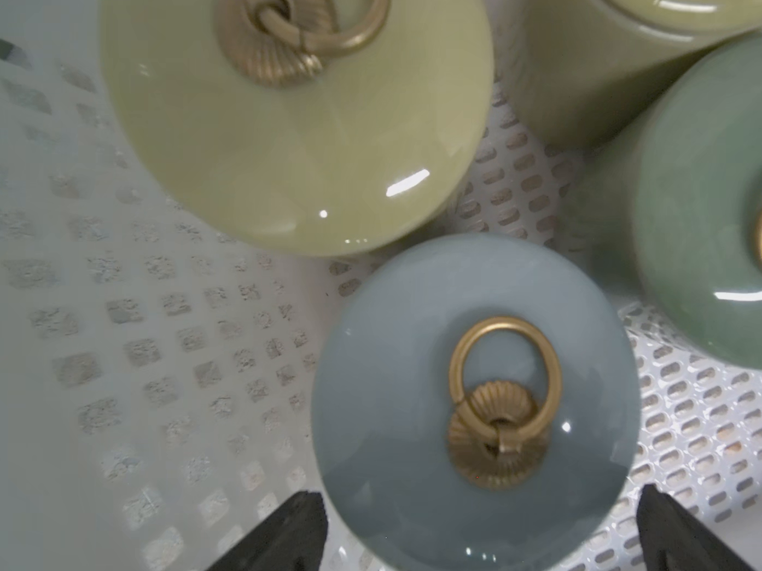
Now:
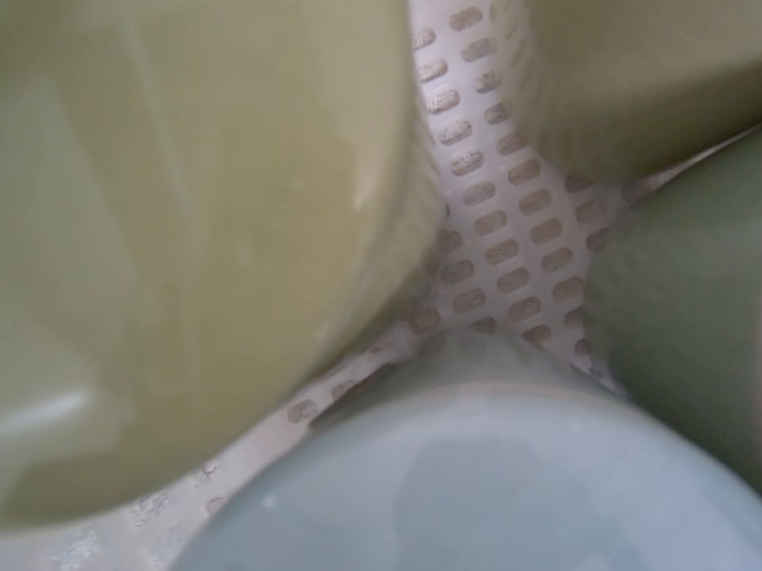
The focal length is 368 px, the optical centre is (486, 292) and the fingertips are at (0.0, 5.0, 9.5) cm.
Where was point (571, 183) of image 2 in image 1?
[549, 150]
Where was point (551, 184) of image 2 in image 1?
[535, 151]
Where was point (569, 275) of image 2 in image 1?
[547, 214]
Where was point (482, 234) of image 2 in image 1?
[487, 184]
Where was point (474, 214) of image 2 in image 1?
[482, 170]
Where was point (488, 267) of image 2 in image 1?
[491, 206]
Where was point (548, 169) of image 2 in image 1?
[533, 141]
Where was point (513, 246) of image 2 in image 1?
[509, 193]
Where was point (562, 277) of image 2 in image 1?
[542, 215]
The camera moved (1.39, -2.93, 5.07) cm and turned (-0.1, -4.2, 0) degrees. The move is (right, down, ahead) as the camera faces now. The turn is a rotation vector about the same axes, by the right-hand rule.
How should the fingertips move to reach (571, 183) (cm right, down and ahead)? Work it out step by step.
Match in image 1: (549, 150)
Lens distortion: small, but non-square pixels can throw off triangulation
Depth: about 11.6 cm
Right of the camera: about 2.7 cm
Down from the camera: about -3.2 cm
From the fingertips = (right, down, depth) - fingertips = (2.7, -3.2, 11.6) - (0.0, 5.0, 9.5) = (2.7, -8.2, 2.1) cm
Would closing now pinch that exact spot? no
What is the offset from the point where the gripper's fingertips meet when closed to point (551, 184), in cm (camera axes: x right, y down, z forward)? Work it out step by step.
Match in image 1: (535, 151)
Lens distortion: small, but non-square pixels can throw off triangulation
Depth: about 11.6 cm
Right of the camera: about 2.1 cm
Down from the camera: about -3.2 cm
From the fingertips = (right, down, depth) - fingertips = (2.1, -3.2, 11.6) - (0.0, 5.0, 9.5) = (2.1, -8.2, 2.1) cm
Would closing now pinch that exact spot? no
